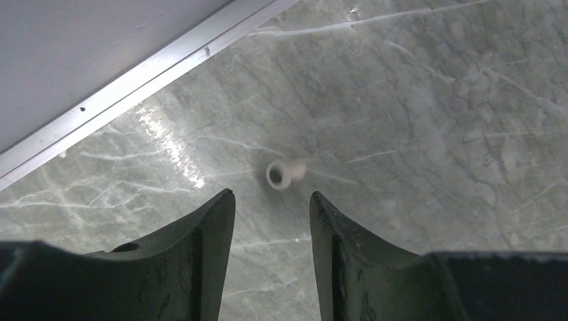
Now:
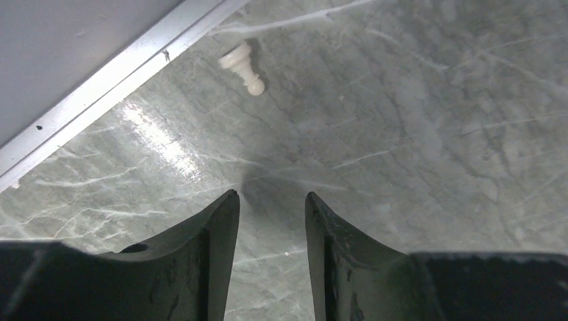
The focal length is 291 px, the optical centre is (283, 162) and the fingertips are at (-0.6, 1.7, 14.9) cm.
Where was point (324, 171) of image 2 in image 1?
[338, 164]
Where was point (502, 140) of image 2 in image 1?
[501, 149]
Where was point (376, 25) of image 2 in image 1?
[393, 38]
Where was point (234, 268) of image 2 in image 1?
[247, 250]
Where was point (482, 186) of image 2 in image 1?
[481, 191]
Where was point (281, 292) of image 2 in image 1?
[288, 277]
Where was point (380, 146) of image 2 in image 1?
[389, 145]
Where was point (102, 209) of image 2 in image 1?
[134, 183]
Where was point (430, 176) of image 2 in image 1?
[433, 177]
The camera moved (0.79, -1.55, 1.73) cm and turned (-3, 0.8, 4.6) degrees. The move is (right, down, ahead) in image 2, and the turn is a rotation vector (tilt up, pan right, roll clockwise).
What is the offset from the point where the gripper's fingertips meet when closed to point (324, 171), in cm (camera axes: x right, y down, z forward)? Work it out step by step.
In image 1: (338, 164)
Lens distortion: small
Corrected for the turn = (338, 164) rotated by (3, -0.8, -4.6) degrees = (333, 145)
Parallax in y = 145 - 171 = -26 px
Pixels from centre = 145 - 162 = -17 px
Depth = (focal length * move down - pixels from centre * move ahead) / parallax = (291 * (-1.55) - (-17) * 1.73) / (-26) = (-451.05 - (-29.41)) / (-26) = -421.64 / (-26) = 16.2 cm
Right of the camera = (x - centre x) * depth / focal length = (324 - 283) * 16.2 / 291 = 2.3 cm
Down from the camera = (y - centre y) * depth / focal length = (171 - 162) * 16.2 / 291 = 0.5 cm
From the fingertips = (right, down, depth) - fingertips = (2.3, 0.5, 16.2) - (-0.6, 1.7, 14.9) = (2.9, -1.2, 1.3) cm
Between the fingers? no
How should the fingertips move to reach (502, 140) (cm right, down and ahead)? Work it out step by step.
In image 1: (501, 149)
Lens distortion: small
Corrected for the turn = (501, 149) rotated by (3, -0.8, -4.6) degrees = (494, 117)
Parallax in y = 117 - 140 = -23 px
Pixels from centre = 117 - 162 = -45 px
Depth = (focal length * move down - pixels from centre * move ahead) / parallax = (291 * (-1.55) - (-45) * 1.73) / (-23) = (-451.05 - (-77.85)) / (-23) = -373.2 / (-23) = 16.2 cm
Right of the camera ≈ 12.4 cm
Down from the camera ≈ -1.2 cm
From the fingertips = (right, down, depth) - fingertips = (12.4, -1.2, 16.2) - (-0.6, 1.7, 14.9) = (13.0, -2.9, 1.3) cm
Between the fingers? no
